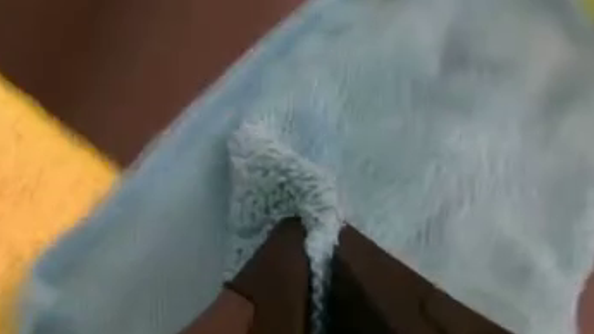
**Is the surface at (372,111) located more distant from the camera compared to the surface at (142,109)? Return JSON.**
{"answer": true}

**How far away from the viewer does the surface at (181,140) sit? Answer in mm. Return JSON.**
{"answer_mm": 137}

**I want to know how far the surface at (136,80) is from the camera. Answer in mm. Return JSON.**
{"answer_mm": 147}

**Looking at this photo, what's the depth of the surface at (241,324)? Answer in mm. Return JSON.**
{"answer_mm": 65}

**In this picture, how far from the camera is the surface at (7,98)? Answer in mm. Return JSON.**
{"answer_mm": 122}

**Where along the depth axis is the surface at (327,315), counting from the camera? Answer in mm. Return JSON.**
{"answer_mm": 92}

